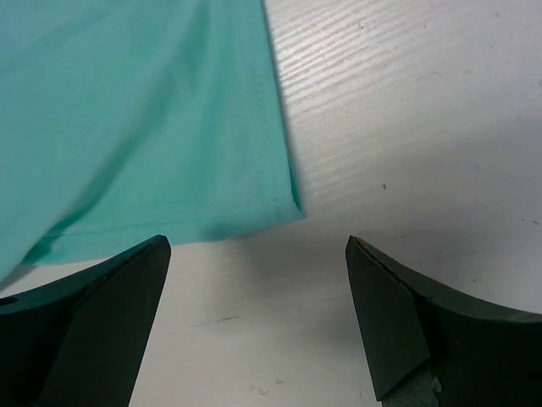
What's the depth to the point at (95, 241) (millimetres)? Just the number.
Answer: 217
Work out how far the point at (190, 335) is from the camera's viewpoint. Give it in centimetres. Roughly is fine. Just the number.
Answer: 22
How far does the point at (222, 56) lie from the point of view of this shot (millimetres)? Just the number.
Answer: 166
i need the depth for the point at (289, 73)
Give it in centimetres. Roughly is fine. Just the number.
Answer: 16
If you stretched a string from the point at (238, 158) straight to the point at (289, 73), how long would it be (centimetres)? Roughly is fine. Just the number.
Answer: 5
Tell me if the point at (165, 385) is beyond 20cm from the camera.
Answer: yes
